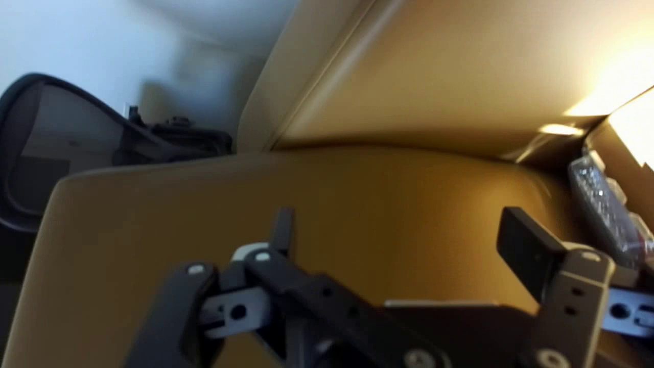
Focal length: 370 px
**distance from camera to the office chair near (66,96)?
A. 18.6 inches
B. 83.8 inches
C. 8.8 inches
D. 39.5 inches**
D. 39.5 inches

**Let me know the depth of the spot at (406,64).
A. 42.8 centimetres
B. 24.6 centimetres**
B. 24.6 centimetres

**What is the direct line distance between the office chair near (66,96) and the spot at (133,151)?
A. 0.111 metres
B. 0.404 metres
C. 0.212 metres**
C. 0.212 metres

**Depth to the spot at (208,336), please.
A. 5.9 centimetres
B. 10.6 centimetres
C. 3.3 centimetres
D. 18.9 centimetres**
B. 10.6 centimetres

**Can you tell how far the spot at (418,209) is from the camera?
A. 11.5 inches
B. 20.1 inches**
A. 11.5 inches

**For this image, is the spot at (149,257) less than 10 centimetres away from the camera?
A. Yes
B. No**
B. No

